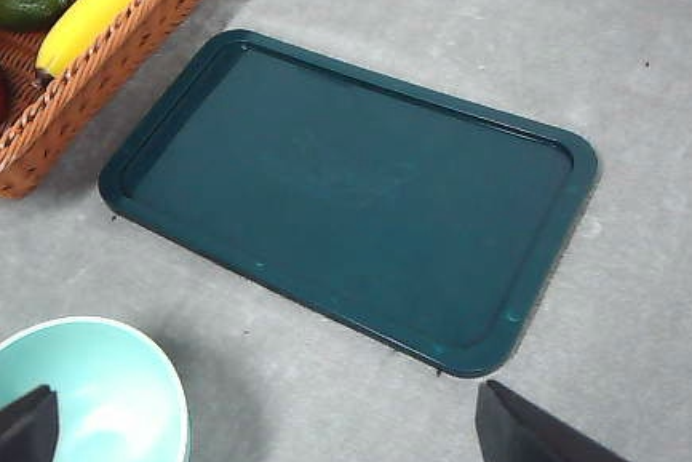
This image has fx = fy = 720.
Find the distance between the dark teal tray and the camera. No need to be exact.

422 mm

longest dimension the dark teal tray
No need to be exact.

271 mm

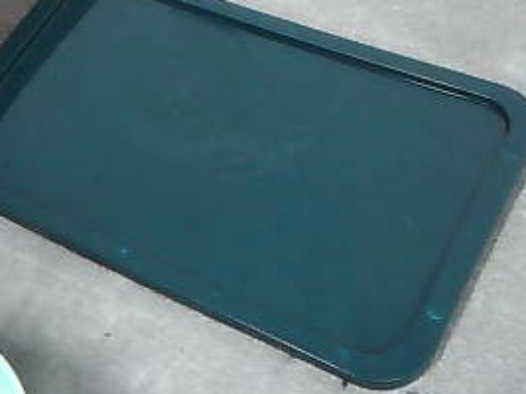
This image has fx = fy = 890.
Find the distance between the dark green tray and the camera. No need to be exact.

422 mm

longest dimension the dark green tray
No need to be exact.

269 mm

